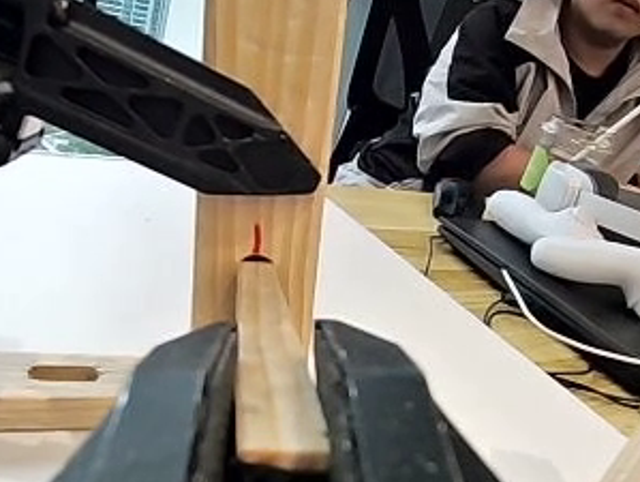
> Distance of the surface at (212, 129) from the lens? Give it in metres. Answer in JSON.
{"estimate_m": 0.161}
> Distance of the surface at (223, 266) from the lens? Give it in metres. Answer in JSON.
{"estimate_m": 0.179}
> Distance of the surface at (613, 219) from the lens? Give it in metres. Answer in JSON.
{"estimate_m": 0.636}
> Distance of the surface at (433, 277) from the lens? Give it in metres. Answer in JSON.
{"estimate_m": 0.587}
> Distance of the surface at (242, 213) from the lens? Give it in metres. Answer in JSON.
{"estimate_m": 0.174}
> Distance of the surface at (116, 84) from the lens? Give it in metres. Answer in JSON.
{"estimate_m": 0.150}
